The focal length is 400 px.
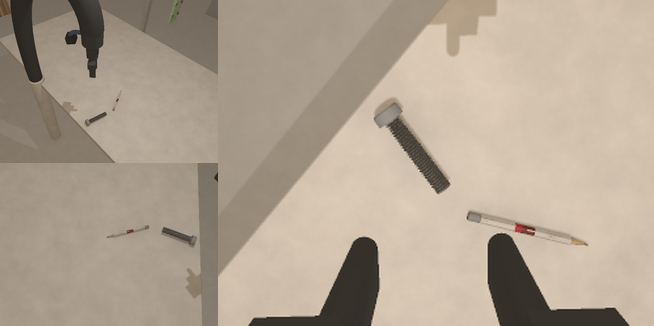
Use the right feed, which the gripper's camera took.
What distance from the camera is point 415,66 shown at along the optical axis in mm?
439

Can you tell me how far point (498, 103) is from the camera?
45.0 centimetres

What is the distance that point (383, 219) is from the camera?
47.7 cm

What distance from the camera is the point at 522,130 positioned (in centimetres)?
45.7

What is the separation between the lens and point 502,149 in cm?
46.1

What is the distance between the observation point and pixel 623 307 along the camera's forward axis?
508 millimetres

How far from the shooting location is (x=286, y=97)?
1.146m

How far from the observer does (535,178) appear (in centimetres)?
47.0

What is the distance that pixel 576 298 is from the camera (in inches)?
19.84
